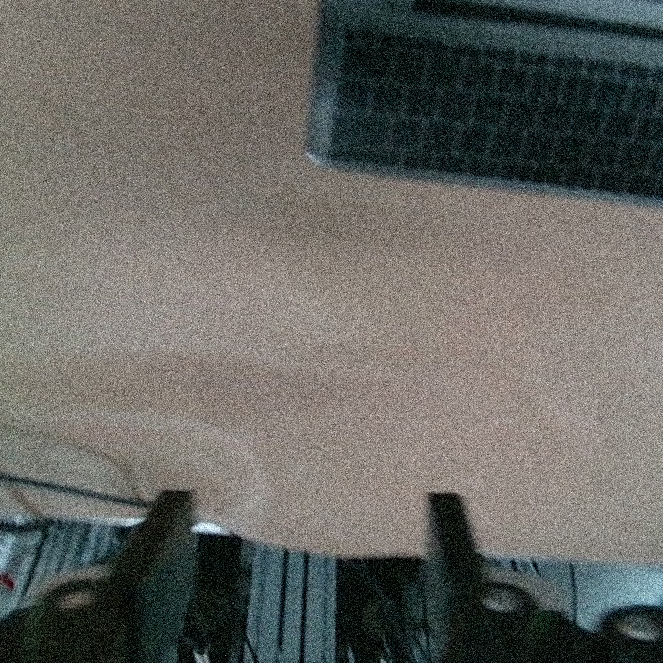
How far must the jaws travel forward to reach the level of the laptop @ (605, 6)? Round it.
0.25 meters forward.
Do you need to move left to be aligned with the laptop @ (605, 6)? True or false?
False.
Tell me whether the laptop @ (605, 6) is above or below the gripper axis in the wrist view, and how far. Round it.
0.17 meters up in the tool frame.
